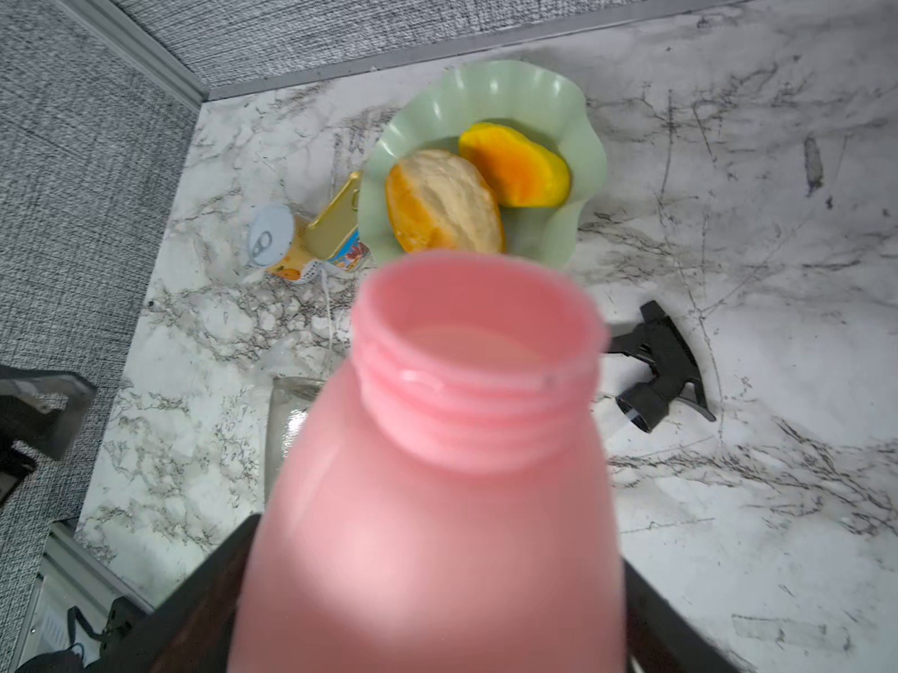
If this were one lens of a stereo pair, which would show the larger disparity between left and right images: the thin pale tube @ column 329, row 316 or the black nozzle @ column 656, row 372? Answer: the black nozzle
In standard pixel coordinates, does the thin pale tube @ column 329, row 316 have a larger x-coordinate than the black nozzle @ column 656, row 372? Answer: no
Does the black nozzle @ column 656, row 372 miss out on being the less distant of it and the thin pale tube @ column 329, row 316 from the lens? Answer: no
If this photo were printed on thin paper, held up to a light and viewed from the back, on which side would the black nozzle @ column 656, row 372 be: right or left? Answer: left
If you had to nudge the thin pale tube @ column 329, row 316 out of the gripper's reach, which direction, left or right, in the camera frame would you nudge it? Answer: left
